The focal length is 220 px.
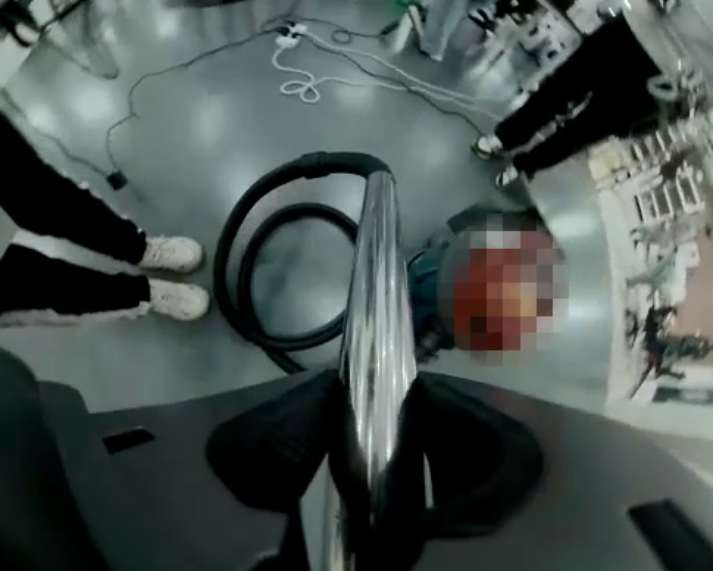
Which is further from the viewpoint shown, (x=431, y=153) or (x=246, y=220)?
(x=431, y=153)

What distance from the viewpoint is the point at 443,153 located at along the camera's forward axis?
949mm

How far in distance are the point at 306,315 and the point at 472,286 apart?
53.0 centimetres

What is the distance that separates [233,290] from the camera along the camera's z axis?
0.699 m

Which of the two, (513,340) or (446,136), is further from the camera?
(446,136)

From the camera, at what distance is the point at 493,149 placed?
94.9cm

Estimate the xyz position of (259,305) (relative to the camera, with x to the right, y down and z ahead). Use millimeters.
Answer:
(-319, 68, 710)

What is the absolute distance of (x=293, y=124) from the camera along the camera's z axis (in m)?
0.766

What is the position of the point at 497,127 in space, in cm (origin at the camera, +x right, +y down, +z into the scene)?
(74.7, -84.2, 87.8)

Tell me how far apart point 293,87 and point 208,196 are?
63.0 centimetres

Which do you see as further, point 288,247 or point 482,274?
point 288,247

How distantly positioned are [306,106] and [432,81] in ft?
2.839

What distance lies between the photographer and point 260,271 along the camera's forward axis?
71.6 centimetres

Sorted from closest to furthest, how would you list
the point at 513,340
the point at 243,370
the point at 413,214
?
1. the point at 513,340
2. the point at 243,370
3. the point at 413,214

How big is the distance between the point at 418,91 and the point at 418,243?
923 millimetres

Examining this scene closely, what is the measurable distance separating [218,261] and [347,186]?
1.746ft

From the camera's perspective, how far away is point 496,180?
1027mm

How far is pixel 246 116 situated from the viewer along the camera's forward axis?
2.358 feet

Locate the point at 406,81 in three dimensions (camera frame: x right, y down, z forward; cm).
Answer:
(26.1, -114.7, 94.0)

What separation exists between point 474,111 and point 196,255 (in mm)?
1683

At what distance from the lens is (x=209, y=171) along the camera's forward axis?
678mm

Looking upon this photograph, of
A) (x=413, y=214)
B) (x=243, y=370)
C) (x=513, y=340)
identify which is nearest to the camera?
(x=513, y=340)

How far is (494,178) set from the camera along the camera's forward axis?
1036 millimetres
